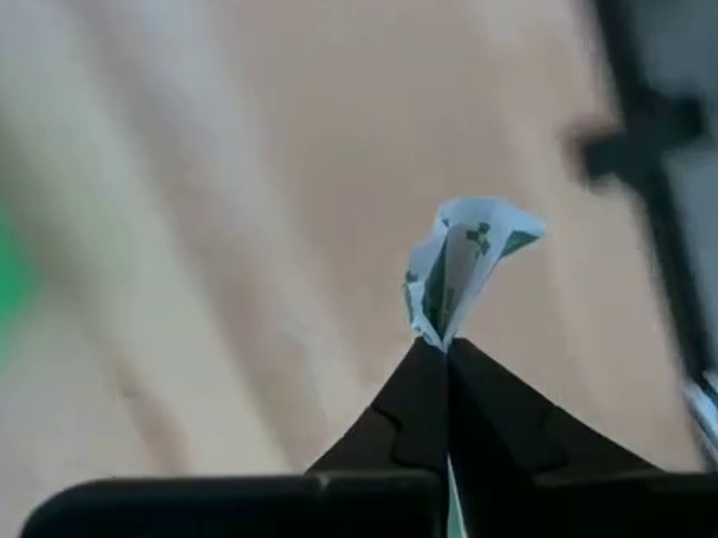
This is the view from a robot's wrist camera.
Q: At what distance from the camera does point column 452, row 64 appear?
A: 0.20 m
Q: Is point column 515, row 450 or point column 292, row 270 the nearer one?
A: Point column 515, row 450
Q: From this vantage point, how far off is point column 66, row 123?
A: 0.20 m
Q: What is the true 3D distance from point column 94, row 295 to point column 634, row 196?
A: 0.22 m
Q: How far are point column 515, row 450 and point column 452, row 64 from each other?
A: 0.17 m
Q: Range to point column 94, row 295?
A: 0.21 m
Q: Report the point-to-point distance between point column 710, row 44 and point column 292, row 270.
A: 0.19 m
